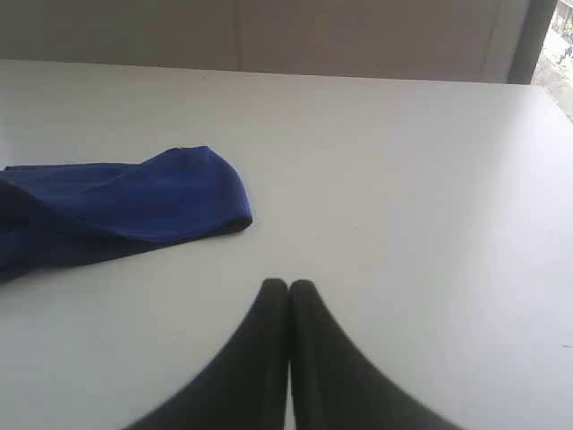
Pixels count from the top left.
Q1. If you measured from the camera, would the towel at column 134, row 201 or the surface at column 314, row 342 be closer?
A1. the surface at column 314, row 342

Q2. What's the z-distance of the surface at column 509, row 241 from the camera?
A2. about 0.387 m

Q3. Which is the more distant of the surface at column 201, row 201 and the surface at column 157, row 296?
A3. the surface at column 201, row 201

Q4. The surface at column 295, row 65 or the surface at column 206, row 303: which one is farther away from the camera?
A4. the surface at column 295, row 65

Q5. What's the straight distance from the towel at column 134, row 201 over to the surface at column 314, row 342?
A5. about 0.340 m

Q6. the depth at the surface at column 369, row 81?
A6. about 0.710 m

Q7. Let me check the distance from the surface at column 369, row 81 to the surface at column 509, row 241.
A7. about 0.397 m

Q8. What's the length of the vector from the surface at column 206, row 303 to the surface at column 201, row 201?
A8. about 0.113 m

